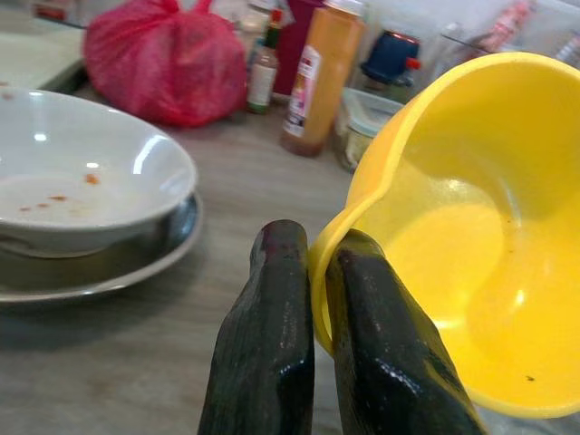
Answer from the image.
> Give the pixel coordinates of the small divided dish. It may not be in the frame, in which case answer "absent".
absent
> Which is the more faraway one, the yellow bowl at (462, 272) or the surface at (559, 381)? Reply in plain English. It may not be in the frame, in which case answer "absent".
The yellow bowl at (462, 272) sits farther back.
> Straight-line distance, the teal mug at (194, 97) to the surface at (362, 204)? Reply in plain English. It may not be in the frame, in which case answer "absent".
absent
